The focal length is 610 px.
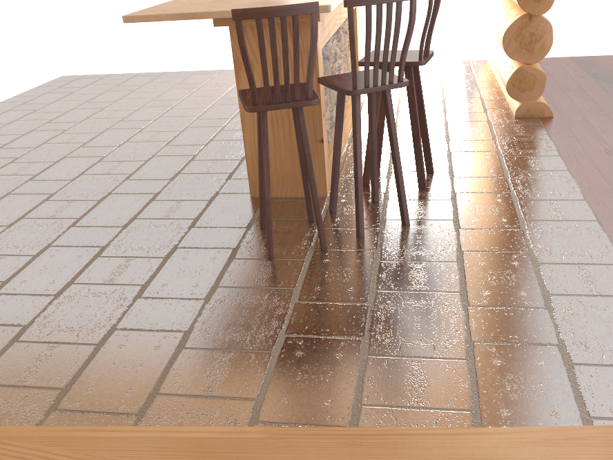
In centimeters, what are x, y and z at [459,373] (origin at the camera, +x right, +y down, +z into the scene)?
(61, 57, 242)

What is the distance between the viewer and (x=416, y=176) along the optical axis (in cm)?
435

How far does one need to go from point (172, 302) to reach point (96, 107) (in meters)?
4.57

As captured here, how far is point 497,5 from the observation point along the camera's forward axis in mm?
6129

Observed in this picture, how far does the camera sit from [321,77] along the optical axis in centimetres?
353

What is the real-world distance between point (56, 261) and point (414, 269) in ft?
6.73

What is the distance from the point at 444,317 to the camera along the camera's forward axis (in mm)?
2774

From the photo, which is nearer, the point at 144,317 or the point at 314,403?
the point at 314,403

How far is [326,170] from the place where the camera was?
4103 mm

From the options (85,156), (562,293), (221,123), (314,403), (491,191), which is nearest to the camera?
(314,403)

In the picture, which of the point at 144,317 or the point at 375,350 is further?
the point at 144,317

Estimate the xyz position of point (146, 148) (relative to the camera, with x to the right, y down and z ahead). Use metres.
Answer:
(-1.40, -0.71, 5.42)

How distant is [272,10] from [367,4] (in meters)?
0.50

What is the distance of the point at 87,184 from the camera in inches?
185

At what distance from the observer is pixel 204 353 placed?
8.79 feet

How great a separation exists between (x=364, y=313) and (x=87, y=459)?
152cm

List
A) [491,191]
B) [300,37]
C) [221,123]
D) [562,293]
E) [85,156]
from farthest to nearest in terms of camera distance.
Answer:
[221,123] > [85,156] > [491,191] > [300,37] > [562,293]

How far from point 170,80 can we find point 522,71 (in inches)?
180

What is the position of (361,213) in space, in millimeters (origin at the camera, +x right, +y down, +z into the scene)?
(316, -93, 3518)

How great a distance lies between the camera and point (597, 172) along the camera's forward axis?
4169mm

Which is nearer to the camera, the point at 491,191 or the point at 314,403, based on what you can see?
the point at 314,403

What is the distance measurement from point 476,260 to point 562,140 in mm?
2128

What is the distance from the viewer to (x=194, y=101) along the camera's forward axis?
6.85 metres
